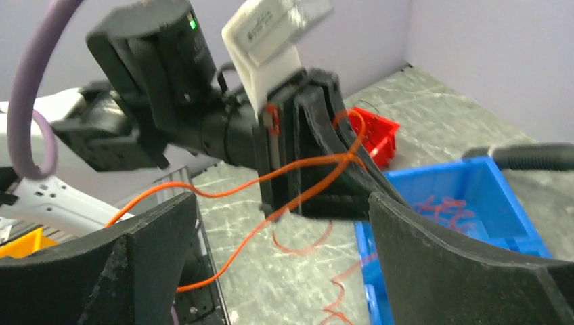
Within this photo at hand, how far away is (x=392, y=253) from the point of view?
11.3 cm

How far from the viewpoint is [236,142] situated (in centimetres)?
21.3

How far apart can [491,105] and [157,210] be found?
0.768 metres

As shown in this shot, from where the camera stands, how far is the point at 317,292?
0.518 m

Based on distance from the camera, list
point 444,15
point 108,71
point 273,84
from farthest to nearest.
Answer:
point 444,15 → point 108,71 → point 273,84

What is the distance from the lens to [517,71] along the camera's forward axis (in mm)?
579

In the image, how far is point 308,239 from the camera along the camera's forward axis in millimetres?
584

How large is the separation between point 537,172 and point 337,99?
57.1cm

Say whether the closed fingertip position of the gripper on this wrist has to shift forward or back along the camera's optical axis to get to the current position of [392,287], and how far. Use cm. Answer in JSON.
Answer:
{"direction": "back", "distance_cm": 3.5}

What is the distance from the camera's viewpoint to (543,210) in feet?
1.679

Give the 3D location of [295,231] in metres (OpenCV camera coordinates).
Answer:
(0.006, 0.144, 0.603)

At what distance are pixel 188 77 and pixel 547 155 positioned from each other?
53.9 centimetres

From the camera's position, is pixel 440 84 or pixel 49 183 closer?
pixel 49 183

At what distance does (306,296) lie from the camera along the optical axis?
0.517 metres

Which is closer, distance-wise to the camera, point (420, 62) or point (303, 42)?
point (303, 42)

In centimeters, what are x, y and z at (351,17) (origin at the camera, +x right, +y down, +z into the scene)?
(14.5, -35.1, 71.6)

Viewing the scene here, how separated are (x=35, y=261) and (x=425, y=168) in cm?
51.3

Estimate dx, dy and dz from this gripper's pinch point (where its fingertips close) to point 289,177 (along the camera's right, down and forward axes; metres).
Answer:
(0.004, -0.007, 0.052)

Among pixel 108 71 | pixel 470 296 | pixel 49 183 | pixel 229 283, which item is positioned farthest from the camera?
pixel 229 283

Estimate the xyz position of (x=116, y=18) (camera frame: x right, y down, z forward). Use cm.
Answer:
(-11.3, -9.1, 18.6)

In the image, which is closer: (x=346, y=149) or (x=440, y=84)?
(x=346, y=149)

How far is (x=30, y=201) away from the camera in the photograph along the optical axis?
0.369 metres

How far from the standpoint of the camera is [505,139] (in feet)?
2.036

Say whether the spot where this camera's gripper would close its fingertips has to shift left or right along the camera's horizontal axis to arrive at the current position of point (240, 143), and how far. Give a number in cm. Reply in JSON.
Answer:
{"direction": "left", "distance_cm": 3.1}

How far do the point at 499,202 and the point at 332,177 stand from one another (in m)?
0.390

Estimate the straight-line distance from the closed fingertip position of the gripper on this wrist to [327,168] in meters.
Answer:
0.057

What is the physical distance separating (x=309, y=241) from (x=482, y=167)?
333mm
